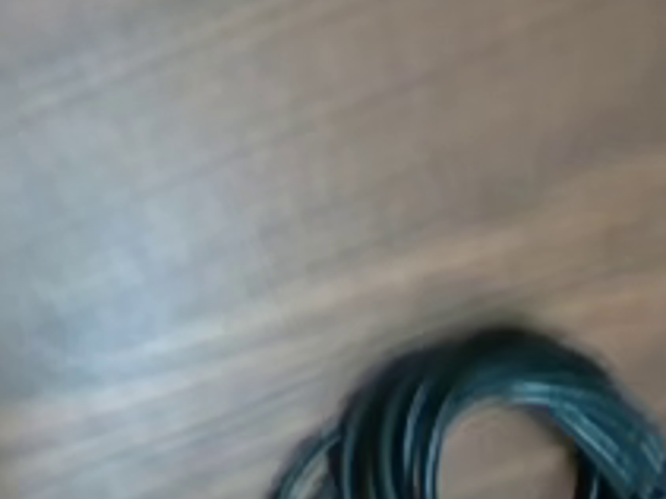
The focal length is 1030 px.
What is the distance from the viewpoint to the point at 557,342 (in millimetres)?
292

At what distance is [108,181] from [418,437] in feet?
0.35

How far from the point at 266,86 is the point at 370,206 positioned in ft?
0.15

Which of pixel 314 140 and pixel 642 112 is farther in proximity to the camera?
pixel 642 112

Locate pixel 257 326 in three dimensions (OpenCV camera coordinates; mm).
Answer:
(-21, 21, 279)

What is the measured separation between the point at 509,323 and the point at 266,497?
88 millimetres

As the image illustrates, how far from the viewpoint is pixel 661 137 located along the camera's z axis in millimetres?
331

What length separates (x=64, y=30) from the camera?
0.27m

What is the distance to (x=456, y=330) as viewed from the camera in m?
0.30

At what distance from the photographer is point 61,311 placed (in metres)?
0.26

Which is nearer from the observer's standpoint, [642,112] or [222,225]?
[222,225]

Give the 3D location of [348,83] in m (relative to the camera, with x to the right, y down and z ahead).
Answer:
(0.004, -0.047, 0.298)

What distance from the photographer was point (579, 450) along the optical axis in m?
0.30

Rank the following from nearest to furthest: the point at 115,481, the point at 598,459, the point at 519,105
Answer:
1. the point at 115,481
2. the point at 598,459
3. the point at 519,105

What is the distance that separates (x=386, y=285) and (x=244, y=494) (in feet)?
0.23

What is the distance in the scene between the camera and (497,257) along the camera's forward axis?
1.005ft

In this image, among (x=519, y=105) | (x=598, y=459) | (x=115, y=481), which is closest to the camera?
(x=115, y=481)

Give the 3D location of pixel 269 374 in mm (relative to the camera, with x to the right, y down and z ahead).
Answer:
(-18, 34, 278)

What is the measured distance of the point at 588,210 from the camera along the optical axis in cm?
31.9

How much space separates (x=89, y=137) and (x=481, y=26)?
0.403ft

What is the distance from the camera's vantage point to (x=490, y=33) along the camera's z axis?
31.6 centimetres

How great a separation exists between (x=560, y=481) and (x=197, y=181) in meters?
0.14
